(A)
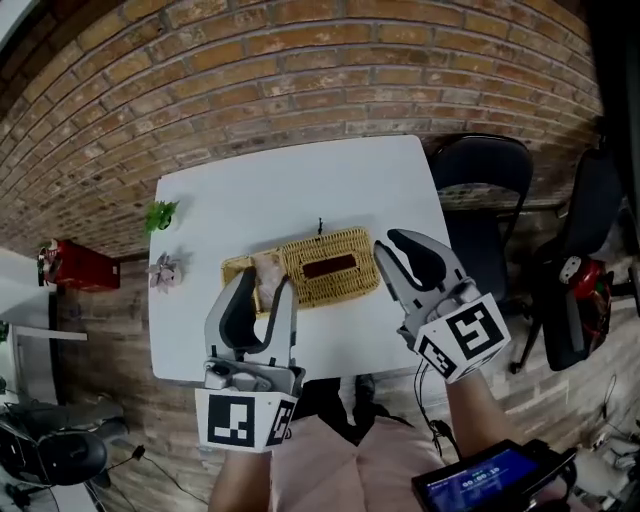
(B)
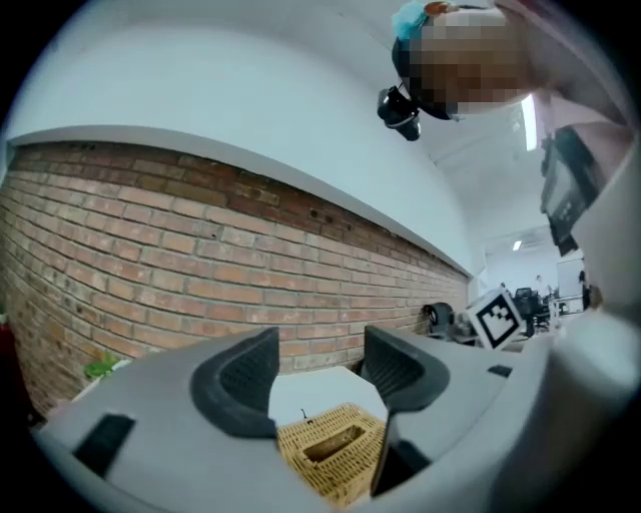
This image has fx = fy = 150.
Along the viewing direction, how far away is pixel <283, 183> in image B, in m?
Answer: Approx. 0.561m
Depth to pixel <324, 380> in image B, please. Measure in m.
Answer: Approx. 0.437m
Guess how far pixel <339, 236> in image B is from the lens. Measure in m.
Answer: Approx. 0.661m
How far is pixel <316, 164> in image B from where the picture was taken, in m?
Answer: Approx. 0.484m
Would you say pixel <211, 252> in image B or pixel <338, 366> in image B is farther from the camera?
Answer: Pixel <338, 366> in image B
